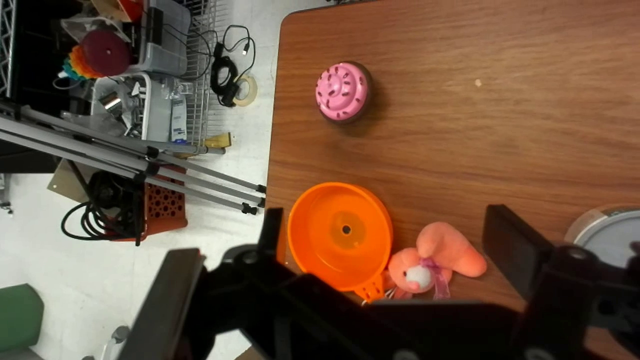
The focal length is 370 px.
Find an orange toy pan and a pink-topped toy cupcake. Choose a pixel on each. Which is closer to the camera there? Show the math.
Orange toy pan: pixel (339, 235), depth: about 31.5 cm
Pink-topped toy cupcake: pixel (343, 92), depth: about 27.4 cm
Comparison: 27.4 < 31.5
Answer: pink-topped toy cupcake
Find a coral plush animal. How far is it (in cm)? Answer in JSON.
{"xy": [447, 250], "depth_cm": 25.7}
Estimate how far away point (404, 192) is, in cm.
29.9
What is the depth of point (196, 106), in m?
1.347
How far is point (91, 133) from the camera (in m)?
0.897
